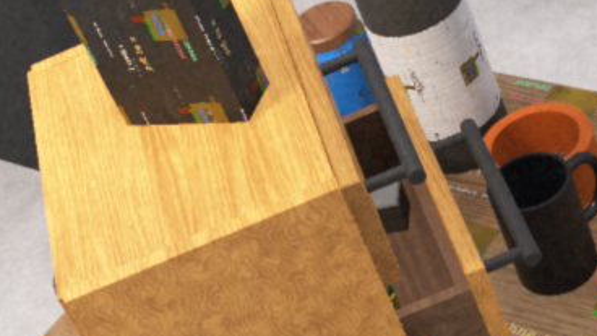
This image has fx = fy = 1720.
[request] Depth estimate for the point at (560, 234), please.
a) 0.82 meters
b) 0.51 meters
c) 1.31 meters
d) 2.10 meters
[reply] c)
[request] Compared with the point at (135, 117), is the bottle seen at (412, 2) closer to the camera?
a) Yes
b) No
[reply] b)
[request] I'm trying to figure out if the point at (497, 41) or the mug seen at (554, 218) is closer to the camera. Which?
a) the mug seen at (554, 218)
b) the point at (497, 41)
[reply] a)
